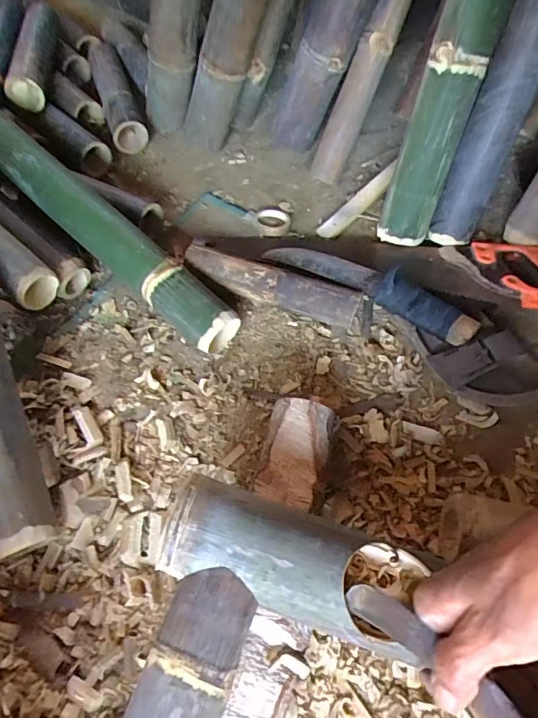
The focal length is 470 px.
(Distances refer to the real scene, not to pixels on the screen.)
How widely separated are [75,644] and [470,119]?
73.5 cm

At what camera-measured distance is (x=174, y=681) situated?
1.057ft

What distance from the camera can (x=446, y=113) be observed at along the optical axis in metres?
0.583

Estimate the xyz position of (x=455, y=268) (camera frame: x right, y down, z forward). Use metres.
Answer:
(0.248, -0.120, 0.628)

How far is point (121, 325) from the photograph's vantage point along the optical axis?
627 mm

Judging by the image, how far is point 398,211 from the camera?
644 mm

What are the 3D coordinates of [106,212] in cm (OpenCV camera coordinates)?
(-21.1, -19.0, 61.3)

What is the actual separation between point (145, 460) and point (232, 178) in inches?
19.12

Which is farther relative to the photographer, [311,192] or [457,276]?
[311,192]

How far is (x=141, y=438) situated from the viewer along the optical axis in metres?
0.544

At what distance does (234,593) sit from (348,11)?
70.8 cm

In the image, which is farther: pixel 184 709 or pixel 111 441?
pixel 111 441

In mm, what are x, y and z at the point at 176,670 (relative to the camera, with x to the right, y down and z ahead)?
(-63, 214, 325)

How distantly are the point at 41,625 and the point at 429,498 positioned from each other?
1.313 feet

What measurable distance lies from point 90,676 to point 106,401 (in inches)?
10.90

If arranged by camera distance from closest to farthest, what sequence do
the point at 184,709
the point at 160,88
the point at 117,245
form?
the point at 184,709 < the point at 117,245 < the point at 160,88

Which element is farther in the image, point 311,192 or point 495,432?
point 311,192

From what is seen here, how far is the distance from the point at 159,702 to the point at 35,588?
0.208 metres

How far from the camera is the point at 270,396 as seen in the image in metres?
0.573

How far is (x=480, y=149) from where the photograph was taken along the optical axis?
603 mm

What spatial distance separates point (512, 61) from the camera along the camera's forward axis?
0.547 meters

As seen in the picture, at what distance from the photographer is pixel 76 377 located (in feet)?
1.906

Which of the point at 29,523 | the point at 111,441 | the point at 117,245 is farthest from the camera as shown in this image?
the point at 117,245
